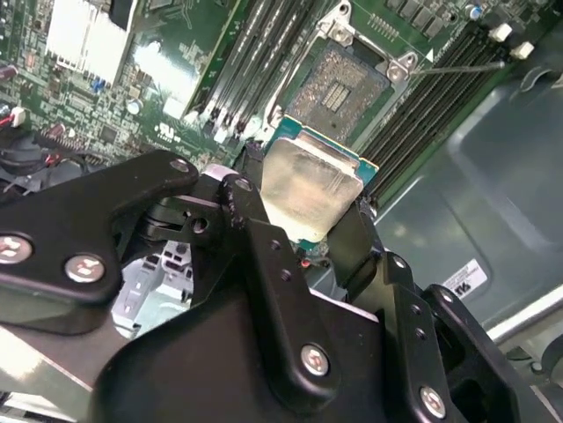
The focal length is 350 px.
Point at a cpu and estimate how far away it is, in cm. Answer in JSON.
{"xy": [309, 188], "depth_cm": 14.4}
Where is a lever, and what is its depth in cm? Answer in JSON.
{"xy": [456, 68], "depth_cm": 22.9}
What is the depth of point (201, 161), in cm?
27.8
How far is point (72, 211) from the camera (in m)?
0.069
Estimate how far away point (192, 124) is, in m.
0.260
